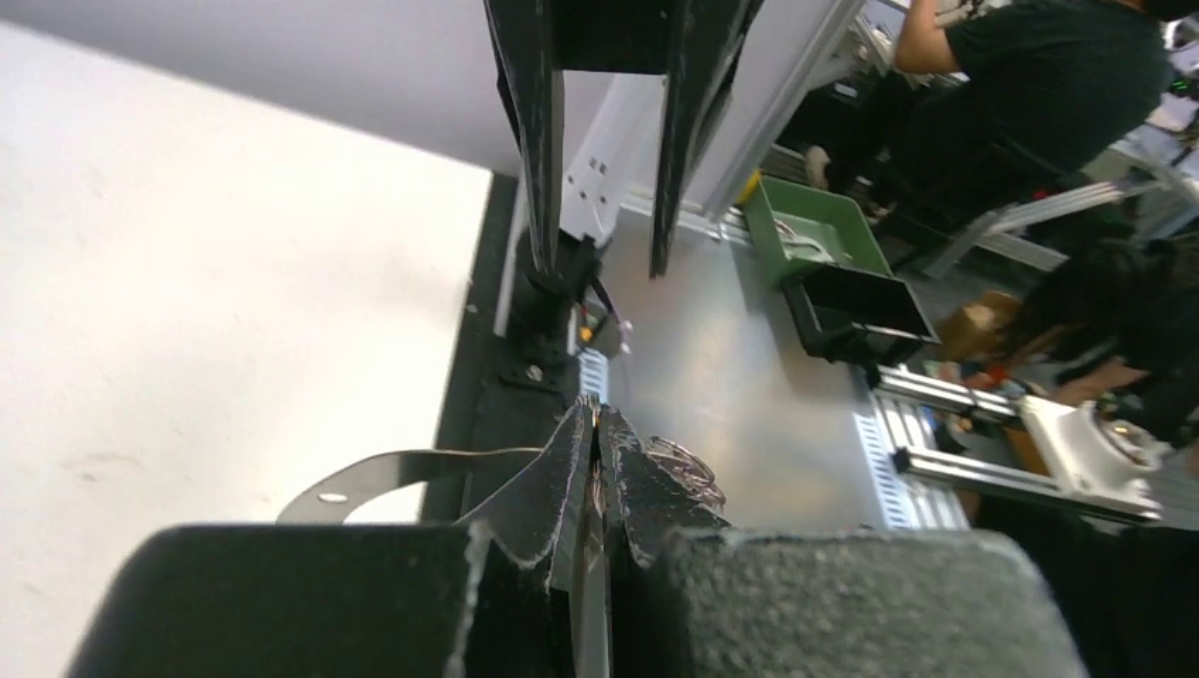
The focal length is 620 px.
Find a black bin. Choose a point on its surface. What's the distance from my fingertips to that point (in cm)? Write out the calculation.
Where the fingertips would meet: at (600, 421), depth: about 14.9 cm
Black bin: at (856, 297), depth: about 88.1 cm
Ahead = object depth - fingertip depth = 88.1 - 14.9 = 73.2 cm
Right of the fingertips: about 36.0 cm
Down from the fingertips: about -8.7 cm
Distance = sqrt(ahead^2 + right^2 + down^2) = sqrt(73.2^2 + 36.0^2 + (-8.7)^2) = 82.0 cm
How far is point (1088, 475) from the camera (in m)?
0.820
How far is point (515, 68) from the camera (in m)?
0.164
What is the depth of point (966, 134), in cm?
163.9
